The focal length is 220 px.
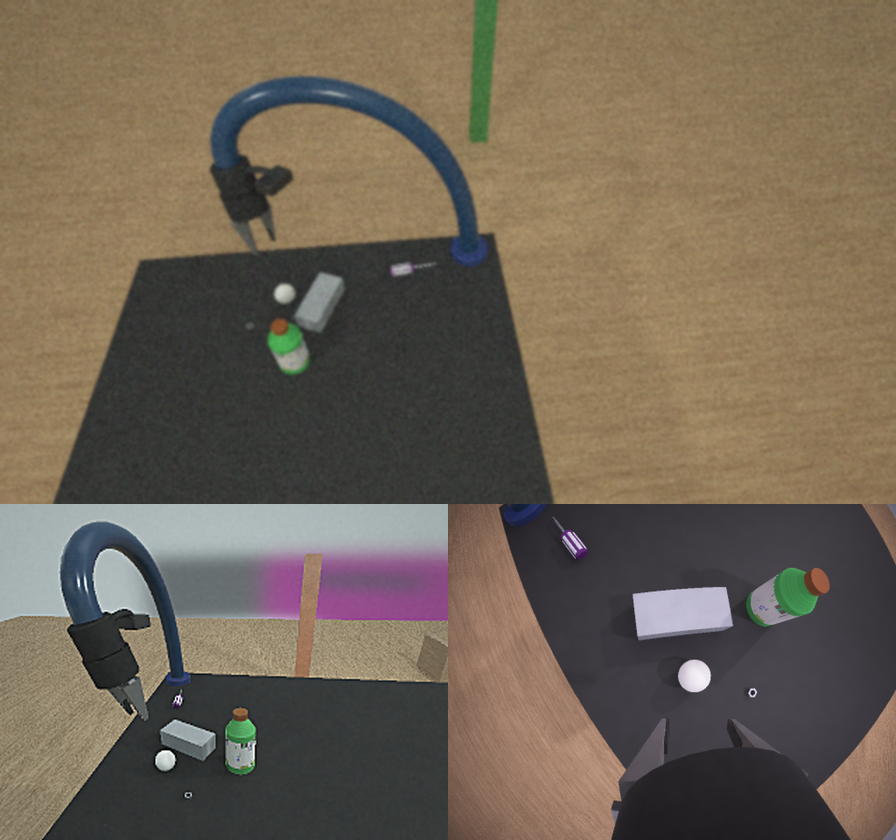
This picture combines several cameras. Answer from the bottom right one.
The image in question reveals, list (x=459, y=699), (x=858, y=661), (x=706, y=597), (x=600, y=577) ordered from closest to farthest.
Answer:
(x=706, y=597) → (x=600, y=577) → (x=858, y=661) → (x=459, y=699)

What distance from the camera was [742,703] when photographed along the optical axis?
0.32 metres

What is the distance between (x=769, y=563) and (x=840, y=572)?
210 millimetres

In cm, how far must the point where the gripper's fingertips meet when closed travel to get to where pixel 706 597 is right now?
17.1

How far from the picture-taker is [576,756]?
1.01 m

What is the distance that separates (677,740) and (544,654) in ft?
3.18

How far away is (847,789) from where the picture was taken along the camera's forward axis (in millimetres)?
1277

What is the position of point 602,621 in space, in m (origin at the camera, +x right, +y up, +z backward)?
(-0.098, 0.071, -0.287)

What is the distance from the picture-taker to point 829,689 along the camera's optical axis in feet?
1.11

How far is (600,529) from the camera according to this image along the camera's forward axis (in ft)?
0.92

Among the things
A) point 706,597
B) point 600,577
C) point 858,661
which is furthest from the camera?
point 858,661

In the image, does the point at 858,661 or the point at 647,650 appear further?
the point at 858,661

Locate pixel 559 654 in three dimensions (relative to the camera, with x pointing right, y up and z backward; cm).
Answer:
(-16.2, 2.5, -28.1)

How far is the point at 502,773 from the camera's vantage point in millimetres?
952

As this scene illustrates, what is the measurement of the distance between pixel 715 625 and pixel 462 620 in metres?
1.57

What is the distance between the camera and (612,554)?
0.28 meters

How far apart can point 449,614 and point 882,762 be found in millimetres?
4031

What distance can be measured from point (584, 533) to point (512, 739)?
3.958ft

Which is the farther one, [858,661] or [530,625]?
[530,625]

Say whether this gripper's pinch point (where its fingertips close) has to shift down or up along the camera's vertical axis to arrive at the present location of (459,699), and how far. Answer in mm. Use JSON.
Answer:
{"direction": "down", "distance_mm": 139}

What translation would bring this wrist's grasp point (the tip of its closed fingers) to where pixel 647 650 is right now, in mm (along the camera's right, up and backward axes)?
(-55, 70, -133)

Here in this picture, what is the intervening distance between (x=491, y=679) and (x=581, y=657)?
112.9 centimetres

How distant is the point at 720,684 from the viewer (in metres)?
0.31

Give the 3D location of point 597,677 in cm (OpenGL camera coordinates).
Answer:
(-10.4, -0.8, -28.8)

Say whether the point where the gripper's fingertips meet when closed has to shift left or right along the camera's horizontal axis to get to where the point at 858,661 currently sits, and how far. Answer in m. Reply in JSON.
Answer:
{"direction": "right", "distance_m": 0.391}

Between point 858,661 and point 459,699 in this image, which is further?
point 459,699

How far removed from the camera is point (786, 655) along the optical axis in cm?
32.3
